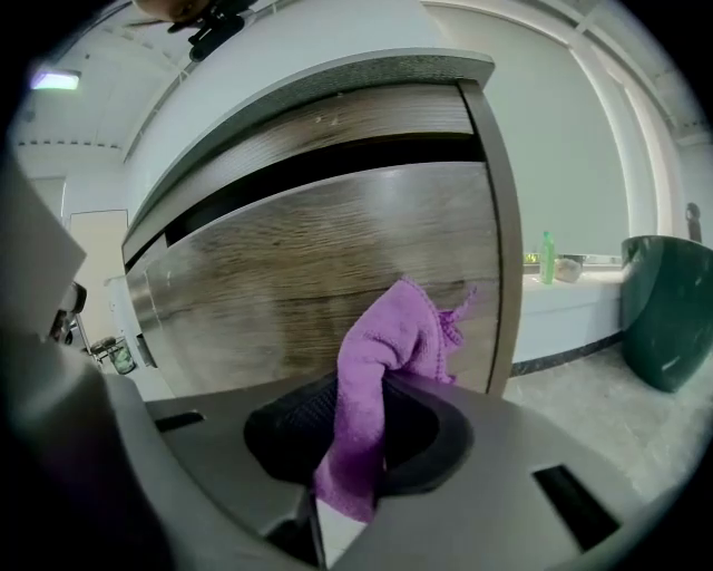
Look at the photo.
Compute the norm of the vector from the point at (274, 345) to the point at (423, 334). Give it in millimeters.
It comes to 119 mm.
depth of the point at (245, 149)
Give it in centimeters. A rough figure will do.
It's 11 cm away.
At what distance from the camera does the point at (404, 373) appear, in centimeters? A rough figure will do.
That's 9 cm.
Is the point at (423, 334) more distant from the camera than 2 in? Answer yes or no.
yes
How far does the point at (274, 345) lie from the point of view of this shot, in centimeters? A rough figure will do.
Looks like 13 cm.
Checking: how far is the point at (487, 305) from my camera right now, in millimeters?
About 104 mm.
